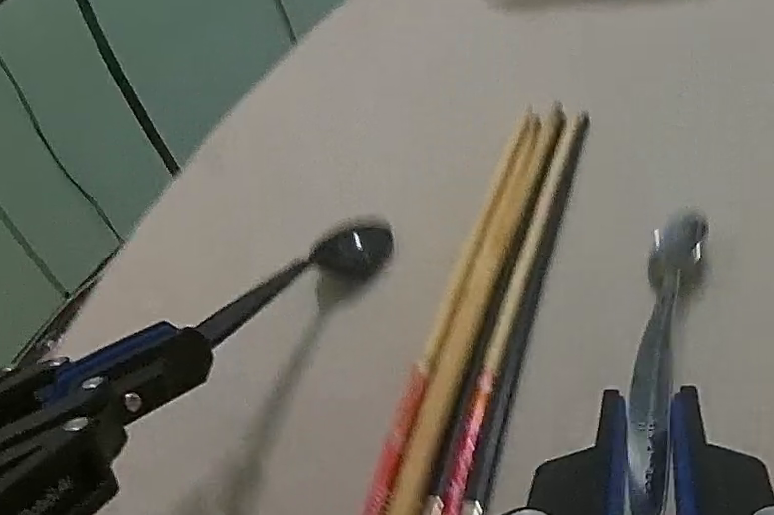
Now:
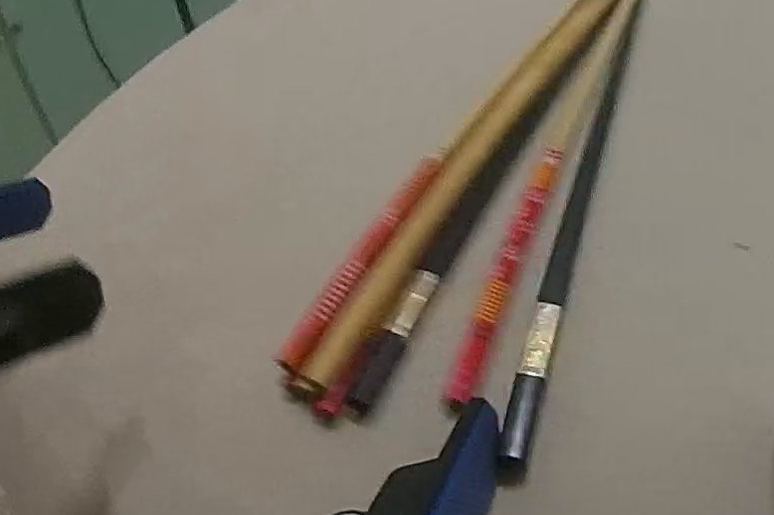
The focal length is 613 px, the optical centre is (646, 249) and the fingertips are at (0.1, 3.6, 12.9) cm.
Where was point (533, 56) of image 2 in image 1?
[485, 227]
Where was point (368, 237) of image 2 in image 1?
[384, 459]
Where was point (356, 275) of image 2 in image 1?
[383, 500]
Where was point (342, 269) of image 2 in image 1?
[373, 493]
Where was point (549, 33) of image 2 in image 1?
[496, 194]
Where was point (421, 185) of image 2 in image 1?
[415, 400]
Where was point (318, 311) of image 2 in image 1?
out of view
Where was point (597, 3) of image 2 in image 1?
[538, 142]
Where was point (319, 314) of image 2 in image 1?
out of view
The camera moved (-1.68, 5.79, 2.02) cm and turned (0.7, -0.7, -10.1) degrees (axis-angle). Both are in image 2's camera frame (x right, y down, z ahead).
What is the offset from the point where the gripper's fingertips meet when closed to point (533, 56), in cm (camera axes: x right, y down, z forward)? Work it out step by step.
Same point in image 1: (485, 227)
Lens distortion: small
Without the rotation = (485, 227) rotated by (-0.7, 0.7, 10.1) degrees = (499, 207)
Shift in y = 207 − 56 = 151 px
Pixels from centre = 207 − 249 = -42 px
Depth = (focal length × move down − pixels from centre × move ahead) ÷ shift = (613 × 5.79 − (-42) × 2.02) ÷ 151 = (3549.27 − (-84.84)) ÷ 151 = 3634.11 ÷ 151 = 24.1 cm
Right of the camera ≈ -4.6 cm
Down from the camera ≈ -8.0 cm
From the fingertips = (right, down, depth) − fingertips = (-4.6, -8.0, 24.1) − (0.1, 3.6, 12.9) = (-4.7, -11.6, 11.2) cm
Would the fingertips close on that exact spot? no
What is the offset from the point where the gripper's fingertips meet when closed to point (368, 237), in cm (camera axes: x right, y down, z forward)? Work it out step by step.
Same point in image 1: (384, 459)
Lens distortion: too large to triangulate
Depth ≈ 15.8 cm
Right of the camera ≈ -7.7 cm
Down from the camera ≈ -0.4 cm
From the fingertips = (right, down, depth) − fingertips = (-7.7, -0.4, 15.8) − (0.1, 3.6, 12.9) = (-7.8, -4.0, 2.9) cm
Would the fingertips close on that exact spot? no
